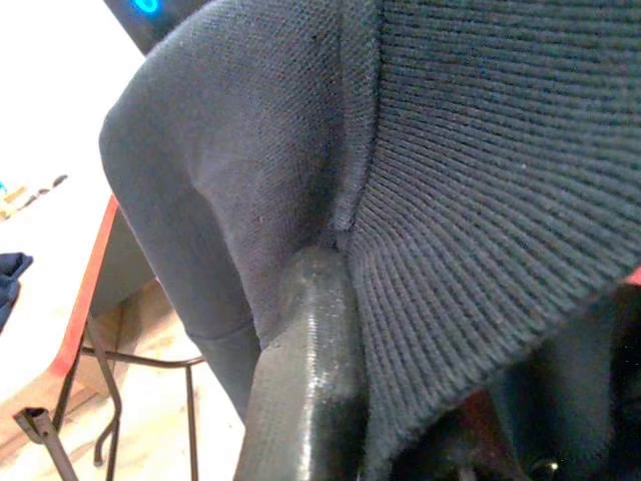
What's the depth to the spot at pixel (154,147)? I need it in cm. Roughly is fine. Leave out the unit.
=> 13
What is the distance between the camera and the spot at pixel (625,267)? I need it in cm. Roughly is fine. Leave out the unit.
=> 5
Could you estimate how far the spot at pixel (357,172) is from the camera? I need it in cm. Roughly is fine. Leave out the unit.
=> 8
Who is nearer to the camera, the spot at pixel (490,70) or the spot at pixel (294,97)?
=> spot at pixel (490,70)
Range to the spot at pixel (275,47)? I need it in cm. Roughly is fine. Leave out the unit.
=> 7
